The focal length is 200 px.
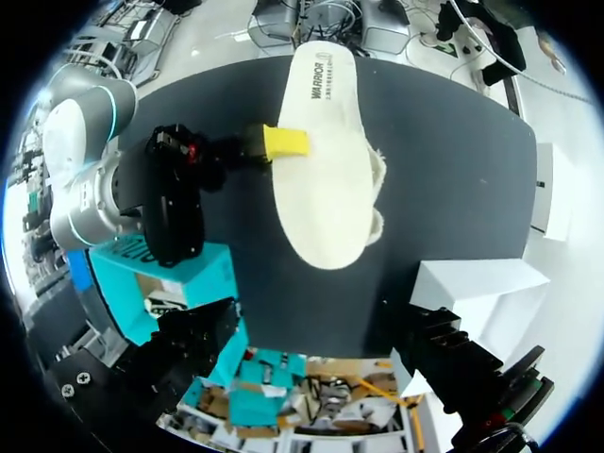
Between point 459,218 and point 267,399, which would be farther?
point 267,399

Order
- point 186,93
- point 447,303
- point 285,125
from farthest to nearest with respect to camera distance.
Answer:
point 186,93 → point 447,303 → point 285,125

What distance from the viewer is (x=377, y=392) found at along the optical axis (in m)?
1.417

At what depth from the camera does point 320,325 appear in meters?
0.419

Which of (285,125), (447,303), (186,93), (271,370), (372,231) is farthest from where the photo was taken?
(271,370)

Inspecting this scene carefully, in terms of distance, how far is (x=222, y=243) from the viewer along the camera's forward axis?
38.3 centimetres

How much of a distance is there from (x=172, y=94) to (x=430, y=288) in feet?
2.220

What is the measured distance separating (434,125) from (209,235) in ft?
1.621

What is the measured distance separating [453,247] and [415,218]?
0.120m

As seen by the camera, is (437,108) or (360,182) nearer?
(360,182)

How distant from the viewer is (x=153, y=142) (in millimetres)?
88

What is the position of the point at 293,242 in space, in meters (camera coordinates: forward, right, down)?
(0.157, -0.010, 0.008)

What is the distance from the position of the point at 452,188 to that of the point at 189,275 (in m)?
0.484

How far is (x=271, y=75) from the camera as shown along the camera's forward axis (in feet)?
0.907

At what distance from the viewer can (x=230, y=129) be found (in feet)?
1.031

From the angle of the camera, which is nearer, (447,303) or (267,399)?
(447,303)

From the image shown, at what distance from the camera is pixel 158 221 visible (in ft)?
0.393

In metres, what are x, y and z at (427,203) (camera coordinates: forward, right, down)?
(0.316, 0.222, -0.052)

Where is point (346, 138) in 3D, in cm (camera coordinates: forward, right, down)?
(15.5, 3.4, -8.0)

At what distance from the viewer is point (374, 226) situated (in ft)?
0.682

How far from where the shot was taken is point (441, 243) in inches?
13.18

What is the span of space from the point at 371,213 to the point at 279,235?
0.232m

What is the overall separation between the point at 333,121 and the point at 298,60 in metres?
0.085
